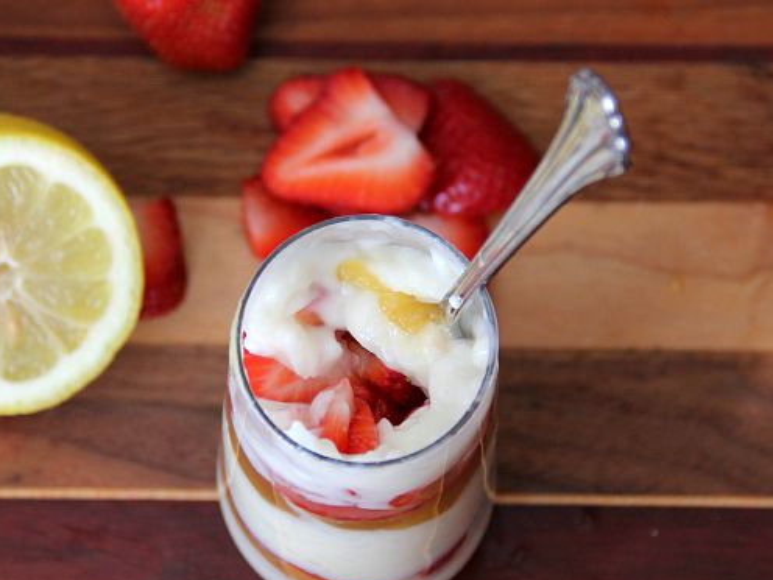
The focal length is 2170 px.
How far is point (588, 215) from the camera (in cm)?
47.7
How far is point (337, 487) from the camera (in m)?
0.395
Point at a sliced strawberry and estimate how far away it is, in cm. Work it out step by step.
Location: (349, 153)
Edges: (273, 145), (432, 164)
Size in the image = sqrt((432 - 273)^2 + (164 - 145)^2) = 160 px
Physical size ≈ 3.5 cm
Distance = focal length * physical size / size in the image = 2170 * 3.5 / 160 = 47.5 cm
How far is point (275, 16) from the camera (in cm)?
49.1
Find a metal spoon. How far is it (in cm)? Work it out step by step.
Location: (554, 178)
Edges: (448, 321), (613, 97)
Size in the image = sqrt((613 - 448)^2 + (321 - 97)^2) = 278 px
Physical size ≈ 4.8 cm
Distance = focal length * physical size / size in the image = 2170 * 4.8 / 278 = 37.5 cm
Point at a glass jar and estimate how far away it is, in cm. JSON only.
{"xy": [357, 499], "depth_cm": 40.0}
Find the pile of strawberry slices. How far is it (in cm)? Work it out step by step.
Location: (385, 158)
Edges: (264, 161), (535, 152)
Size in the image = sqrt((535 - 264)^2 + (161 - 152)^2) = 271 px
Physical size ≈ 5.9 cm
Distance = focal length * physical size / size in the image = 2170 * 5.9 / 271 = 47.2 cm
